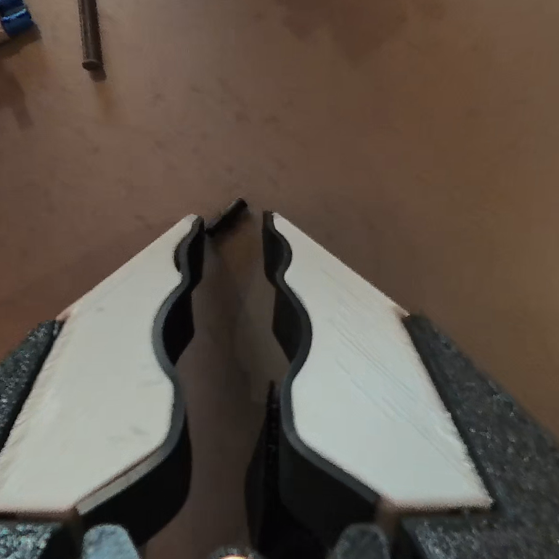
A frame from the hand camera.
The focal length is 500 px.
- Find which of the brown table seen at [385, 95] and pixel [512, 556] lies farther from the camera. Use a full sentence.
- Between the brown table seen at [385, 95] and pixel [512, 556], the object deeper in the scene is the brown table seen at [385, 95].
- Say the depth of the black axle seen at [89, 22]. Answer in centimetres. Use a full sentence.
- Looking through the camera, the black axle seen at [89, 22] is about 15.8 cm away.
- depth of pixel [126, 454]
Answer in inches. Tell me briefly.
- Pixel [126, 454] has a depth from the camera of 2.7 in.
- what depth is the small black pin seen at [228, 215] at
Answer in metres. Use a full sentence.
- Along the camera's viewing axis, the small black pin seen at [228, 215] is 0.157 m out.
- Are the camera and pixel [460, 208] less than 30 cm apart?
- Yes
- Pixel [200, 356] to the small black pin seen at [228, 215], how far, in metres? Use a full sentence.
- The 3D distance between pixel [200, 356] and the small black pin seen at [228, 215] comes to 0.046 m.
